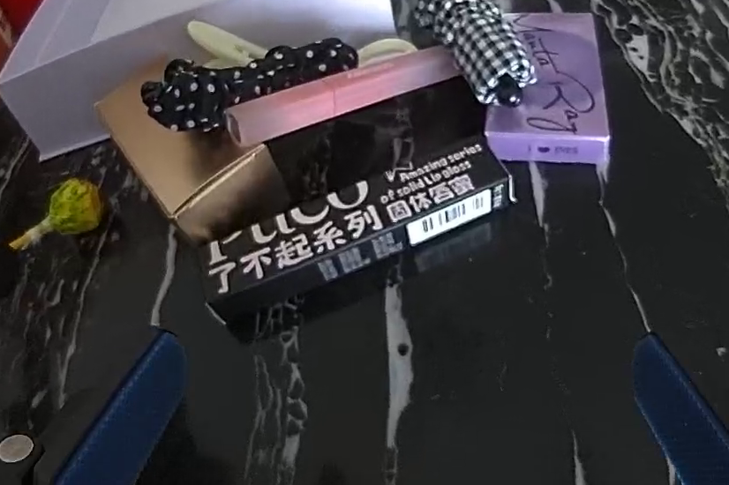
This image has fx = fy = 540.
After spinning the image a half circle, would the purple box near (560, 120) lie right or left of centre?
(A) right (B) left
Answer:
(B)
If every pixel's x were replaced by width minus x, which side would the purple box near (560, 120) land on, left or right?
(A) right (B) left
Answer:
(B)
